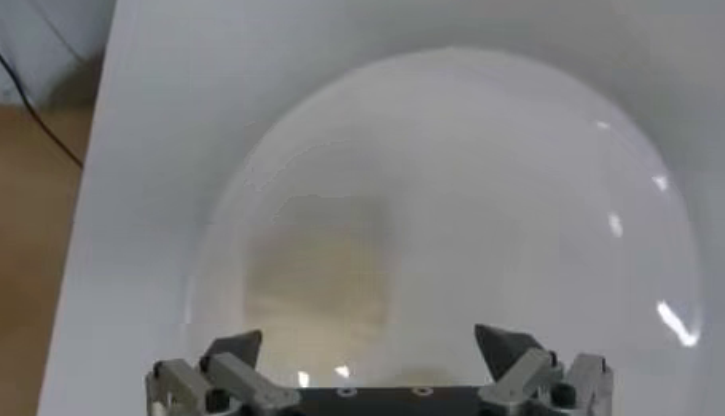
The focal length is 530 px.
The distance from the camera to the plate at 552,201 comes out to 32.7 cm.
Along the camera's viewing axis, the spot at pixel 148,362 is 29.1 cm out.
The real-world distance between the blurred baozi at 322,274 and the spot at pixel 69,129 is approximately 80.0 cm.
A straight line from the plate at 552,201 to the spot at pixel 372,235 would be 11.5 cm long.
The estimated distance from the spot at pixel 435,346 to the spot at pixel 252,75 is 19.3 cm.
Given the spot at pixel 69,129 and the spot at pixel 603,169, the farther one from the lens is the spot at pixel 69,129.
The picture puts the blurred baozi at 322,274 at a depth of 30.3 cm.
Along the camera's viewing axis, the spot at pixel 0,397 is 93.6 cm out.
